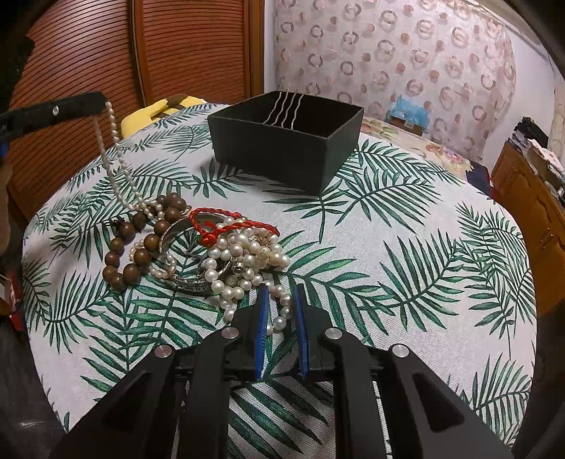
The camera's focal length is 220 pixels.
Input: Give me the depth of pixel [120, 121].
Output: 62.5 cm.
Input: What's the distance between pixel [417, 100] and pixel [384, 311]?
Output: 208.0 cm.
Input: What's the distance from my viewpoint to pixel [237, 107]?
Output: 21.2 cm.
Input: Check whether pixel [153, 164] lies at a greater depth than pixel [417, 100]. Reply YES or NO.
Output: NO.
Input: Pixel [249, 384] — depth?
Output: 9.6 cm.
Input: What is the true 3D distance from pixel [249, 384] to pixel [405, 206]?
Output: 19.6 cm.
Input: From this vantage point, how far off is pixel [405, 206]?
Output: 18.5 cm.
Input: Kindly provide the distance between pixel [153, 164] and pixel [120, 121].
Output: 74.8 cm.
